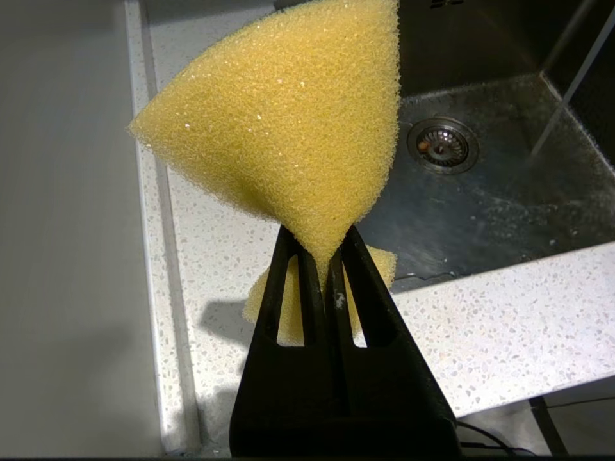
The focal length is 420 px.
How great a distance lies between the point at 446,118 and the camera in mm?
732

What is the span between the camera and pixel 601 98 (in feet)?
2.109

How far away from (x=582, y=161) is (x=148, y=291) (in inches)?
27.22

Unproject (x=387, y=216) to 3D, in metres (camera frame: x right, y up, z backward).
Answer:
(0.120, 0.021, -0.636)

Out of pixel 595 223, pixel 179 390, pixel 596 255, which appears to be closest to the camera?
pixel 179 390

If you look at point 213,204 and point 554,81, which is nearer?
point 213,204

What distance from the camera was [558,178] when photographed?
2.200ft

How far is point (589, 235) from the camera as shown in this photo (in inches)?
24.41

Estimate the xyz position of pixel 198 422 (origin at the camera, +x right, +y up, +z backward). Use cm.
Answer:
(-7.8, -13.7, -29.0)

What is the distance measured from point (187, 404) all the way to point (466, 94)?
707 millimetres

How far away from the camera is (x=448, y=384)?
312mm

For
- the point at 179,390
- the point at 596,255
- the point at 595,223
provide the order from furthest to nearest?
the point at 595,223
the point at 596,255
the point at 179,390

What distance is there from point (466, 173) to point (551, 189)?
12.8cm

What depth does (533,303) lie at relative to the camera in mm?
344

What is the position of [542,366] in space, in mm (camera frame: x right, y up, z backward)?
(177, -103, -321)

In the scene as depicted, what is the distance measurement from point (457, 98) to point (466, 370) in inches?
22.58

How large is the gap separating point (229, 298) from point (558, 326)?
0.263 meters

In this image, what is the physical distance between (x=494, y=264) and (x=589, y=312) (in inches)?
10.22

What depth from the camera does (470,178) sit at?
0.670 meters

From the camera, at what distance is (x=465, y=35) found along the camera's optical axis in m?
0.691

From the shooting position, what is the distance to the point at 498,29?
2.297ft

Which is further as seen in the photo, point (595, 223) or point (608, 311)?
point (595, 223)

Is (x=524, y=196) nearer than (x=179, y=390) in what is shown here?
No
